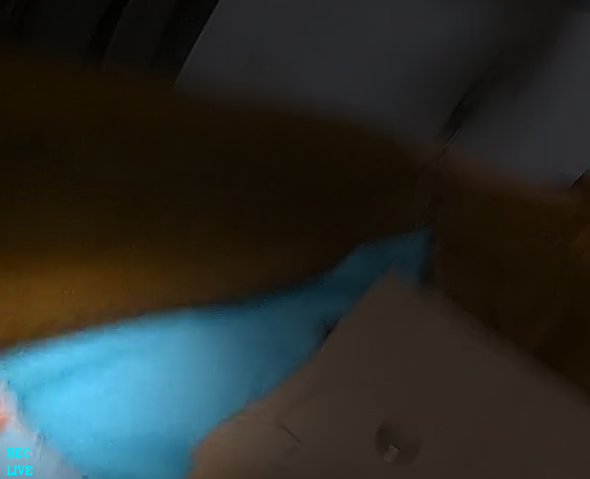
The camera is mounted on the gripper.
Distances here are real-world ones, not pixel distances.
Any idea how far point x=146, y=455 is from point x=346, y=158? About 13.2 cm
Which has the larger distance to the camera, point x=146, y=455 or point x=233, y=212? Point x=233, y=212
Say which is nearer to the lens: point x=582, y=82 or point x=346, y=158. Point x=346, y=158
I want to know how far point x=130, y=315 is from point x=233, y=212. About 5.1 cm
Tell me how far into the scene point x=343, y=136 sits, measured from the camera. About 25.4 cm
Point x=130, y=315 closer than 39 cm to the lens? Yes
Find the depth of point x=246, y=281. About 25.6 cm
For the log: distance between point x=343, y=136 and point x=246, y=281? About 6.6 cm
